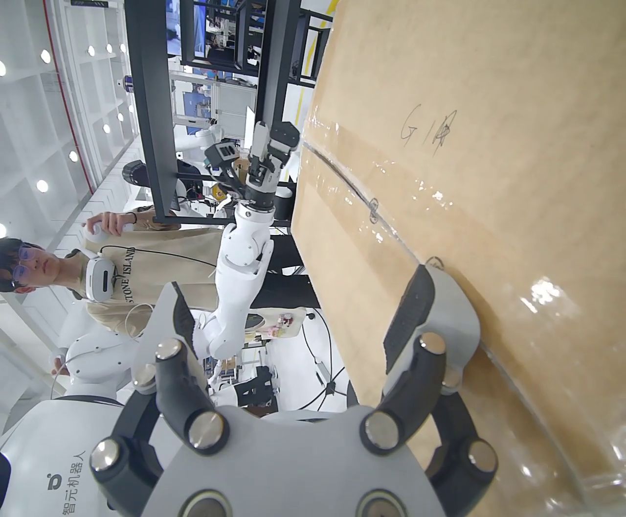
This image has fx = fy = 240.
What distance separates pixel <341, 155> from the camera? The camera is 208 mm from pixel <341, 155>.
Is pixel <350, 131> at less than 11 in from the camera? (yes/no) yes
